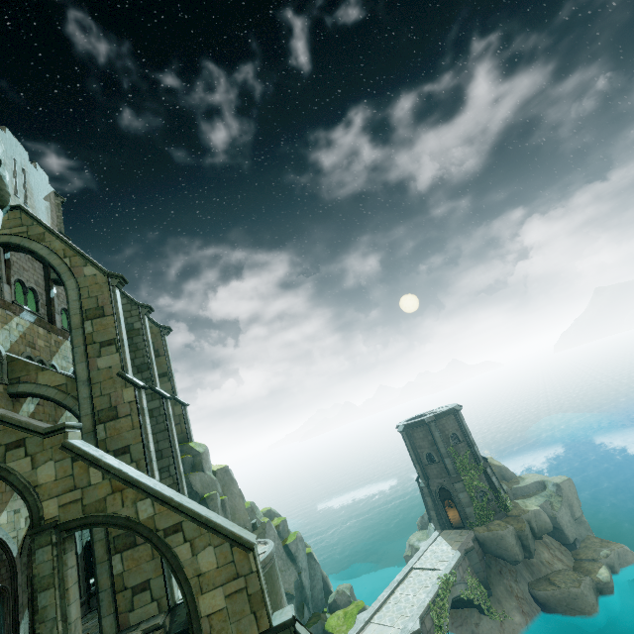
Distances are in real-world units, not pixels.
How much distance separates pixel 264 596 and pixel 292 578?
1713cm

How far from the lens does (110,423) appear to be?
14.8 meters

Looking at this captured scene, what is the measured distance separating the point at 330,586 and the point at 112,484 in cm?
2710

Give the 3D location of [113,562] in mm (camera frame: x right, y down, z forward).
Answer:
(-8353, 10061, 13008)

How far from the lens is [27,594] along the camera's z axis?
41.9 feet

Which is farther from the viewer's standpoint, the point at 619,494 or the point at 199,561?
the point at 619,494

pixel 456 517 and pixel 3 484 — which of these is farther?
pixel 456 517

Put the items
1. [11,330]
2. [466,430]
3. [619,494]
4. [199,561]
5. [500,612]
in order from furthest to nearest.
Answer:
[619,494]
[466,430]
[500,612]
[11,330]
[199,561]

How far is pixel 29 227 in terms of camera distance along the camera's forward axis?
58.3 feet

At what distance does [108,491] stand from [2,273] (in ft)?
46.4

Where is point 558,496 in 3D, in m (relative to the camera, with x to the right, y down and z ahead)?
(22.63, 16.86, 29.73)

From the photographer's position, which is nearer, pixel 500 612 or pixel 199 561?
pixel 199 561

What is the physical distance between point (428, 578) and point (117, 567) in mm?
21487

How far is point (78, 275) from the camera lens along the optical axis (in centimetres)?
1712

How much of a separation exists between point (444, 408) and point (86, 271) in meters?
33.8

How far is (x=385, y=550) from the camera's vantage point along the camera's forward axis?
171 feet

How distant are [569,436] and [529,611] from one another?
6391 centimetres

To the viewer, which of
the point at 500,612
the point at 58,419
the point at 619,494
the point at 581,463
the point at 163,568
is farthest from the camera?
the point at 581,463

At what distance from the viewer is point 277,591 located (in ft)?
49.3

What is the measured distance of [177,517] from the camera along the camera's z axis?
407 inches

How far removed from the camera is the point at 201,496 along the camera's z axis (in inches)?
789

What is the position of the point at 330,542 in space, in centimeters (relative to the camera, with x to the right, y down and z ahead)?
(329, 5545, 7800)

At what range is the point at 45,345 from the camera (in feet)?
60.6
